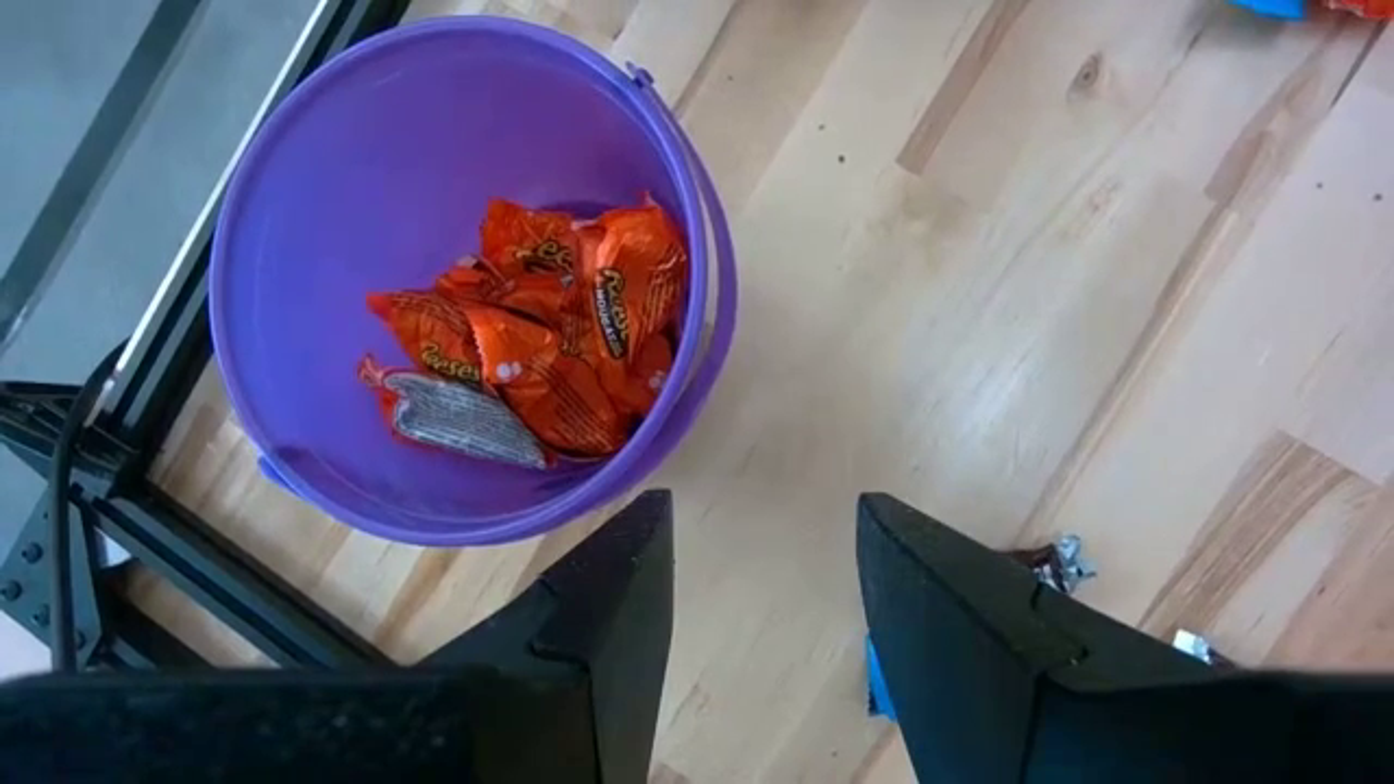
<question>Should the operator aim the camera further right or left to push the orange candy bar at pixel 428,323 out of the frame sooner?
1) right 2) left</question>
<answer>1</answer>
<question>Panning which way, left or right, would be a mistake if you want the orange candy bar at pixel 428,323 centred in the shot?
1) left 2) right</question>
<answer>2</answer>
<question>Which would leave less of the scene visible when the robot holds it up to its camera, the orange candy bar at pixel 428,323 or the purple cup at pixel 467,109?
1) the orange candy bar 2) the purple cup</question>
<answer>2</answer>
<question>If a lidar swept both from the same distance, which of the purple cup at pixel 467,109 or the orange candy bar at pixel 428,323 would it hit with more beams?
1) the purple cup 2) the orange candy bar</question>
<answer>1</answer>
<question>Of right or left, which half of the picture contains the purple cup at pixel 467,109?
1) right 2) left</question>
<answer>2</answer>
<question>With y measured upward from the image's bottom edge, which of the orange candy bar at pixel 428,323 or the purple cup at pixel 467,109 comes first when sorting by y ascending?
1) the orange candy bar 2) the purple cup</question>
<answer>1</answer>
